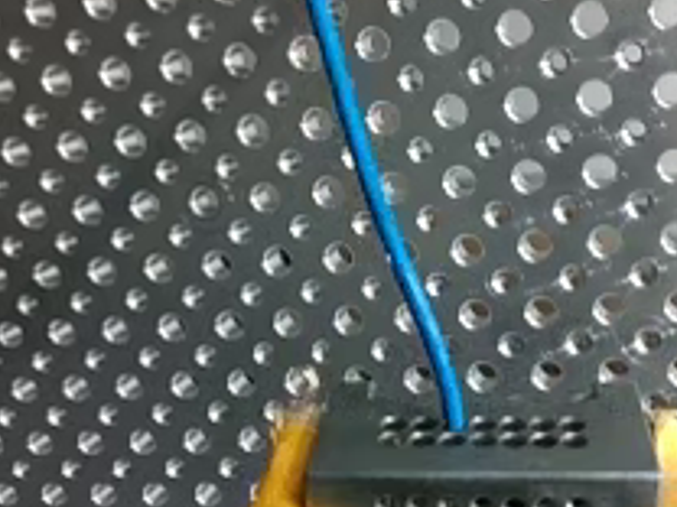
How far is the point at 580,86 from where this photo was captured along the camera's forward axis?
260 mm

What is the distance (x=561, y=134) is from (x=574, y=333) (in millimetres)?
57

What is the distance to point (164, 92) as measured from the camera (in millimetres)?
302

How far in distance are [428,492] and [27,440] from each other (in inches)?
10.80

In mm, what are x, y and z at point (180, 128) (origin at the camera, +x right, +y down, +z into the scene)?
(-46, -37, 304)

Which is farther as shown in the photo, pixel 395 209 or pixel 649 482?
pixel 395 209

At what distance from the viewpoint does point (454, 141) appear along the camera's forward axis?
27.5cm

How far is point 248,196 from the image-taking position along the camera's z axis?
30.2 centimetres

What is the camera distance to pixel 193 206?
309 mm

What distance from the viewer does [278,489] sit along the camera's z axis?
0.12m

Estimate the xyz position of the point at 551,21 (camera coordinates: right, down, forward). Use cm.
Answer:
(5.6, -6.1, 25.8)

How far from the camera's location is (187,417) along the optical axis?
331 mm

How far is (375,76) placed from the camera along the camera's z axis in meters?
0.28

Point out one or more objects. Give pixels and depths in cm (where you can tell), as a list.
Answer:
- connector [483,463]: 11.1 cm
- blue cable [372,193]

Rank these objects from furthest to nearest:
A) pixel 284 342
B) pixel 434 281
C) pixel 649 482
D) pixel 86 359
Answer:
1. pixel 86 359
2. pixel 284 342
3. pixel 434 281
4. pixel 649 482

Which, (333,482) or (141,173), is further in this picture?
(141,173)

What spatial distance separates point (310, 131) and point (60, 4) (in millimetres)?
82

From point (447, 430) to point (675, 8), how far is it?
17.0 centimetres
